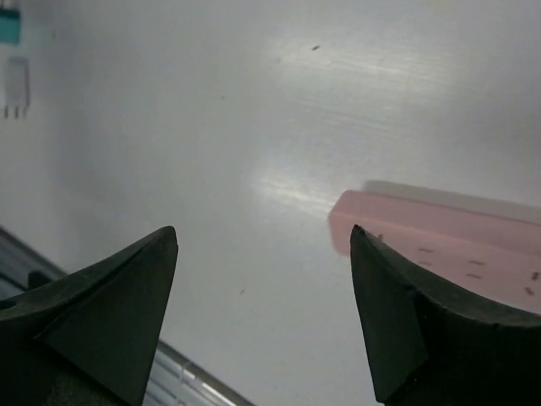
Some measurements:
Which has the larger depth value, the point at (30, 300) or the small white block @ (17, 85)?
the small white block @ (17, 85)
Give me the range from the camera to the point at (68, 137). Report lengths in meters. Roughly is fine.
around 0.48 meters
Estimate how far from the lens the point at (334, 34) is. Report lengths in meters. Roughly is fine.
around 0.28 meters
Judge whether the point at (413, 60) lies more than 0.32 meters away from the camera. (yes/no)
no
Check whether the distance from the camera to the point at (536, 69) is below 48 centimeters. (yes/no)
yes
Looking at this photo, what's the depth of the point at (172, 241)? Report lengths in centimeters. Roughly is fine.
around 14 centimeters
